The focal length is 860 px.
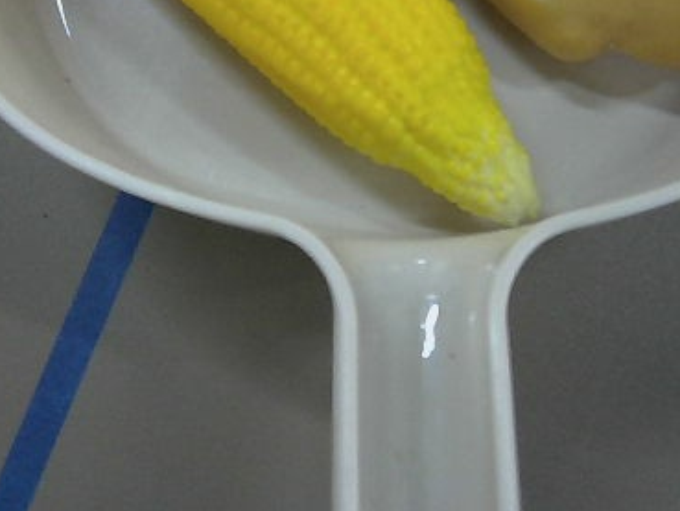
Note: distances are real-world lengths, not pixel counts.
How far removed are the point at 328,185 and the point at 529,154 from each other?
51 millimetres

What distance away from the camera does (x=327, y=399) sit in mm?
222

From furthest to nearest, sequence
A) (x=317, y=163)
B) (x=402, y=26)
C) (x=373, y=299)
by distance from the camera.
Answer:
(x=317, y=163) > (x=402, y=26) > (x=373, y=299)

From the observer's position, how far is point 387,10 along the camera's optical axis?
0.611 ft

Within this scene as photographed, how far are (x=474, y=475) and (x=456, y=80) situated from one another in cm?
8.7

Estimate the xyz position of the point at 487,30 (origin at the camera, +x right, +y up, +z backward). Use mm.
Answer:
(37, 57, -215)

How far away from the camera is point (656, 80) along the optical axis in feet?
0.692

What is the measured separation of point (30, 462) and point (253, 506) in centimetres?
5.7

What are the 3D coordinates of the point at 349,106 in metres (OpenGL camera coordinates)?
(0.002, 0.033, -0.191)

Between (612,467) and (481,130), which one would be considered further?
(612,467)

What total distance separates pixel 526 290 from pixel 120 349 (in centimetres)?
10.7

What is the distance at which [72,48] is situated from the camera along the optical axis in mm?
213

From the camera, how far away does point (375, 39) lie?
0.611 feet

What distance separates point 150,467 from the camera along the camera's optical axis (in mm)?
220

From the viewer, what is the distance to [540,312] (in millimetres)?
226

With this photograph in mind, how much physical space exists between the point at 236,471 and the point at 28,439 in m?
0.053

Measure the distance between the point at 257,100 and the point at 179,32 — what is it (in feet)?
0.088

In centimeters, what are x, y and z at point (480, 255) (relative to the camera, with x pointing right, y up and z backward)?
(2.5, 0.0, -15.5)

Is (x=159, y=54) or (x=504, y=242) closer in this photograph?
(x=504, y=242)

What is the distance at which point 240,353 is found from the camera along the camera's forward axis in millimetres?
223

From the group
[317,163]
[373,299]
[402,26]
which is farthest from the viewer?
[317,163]

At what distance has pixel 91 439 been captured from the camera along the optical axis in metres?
0.220

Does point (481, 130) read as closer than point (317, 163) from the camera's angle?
Yes
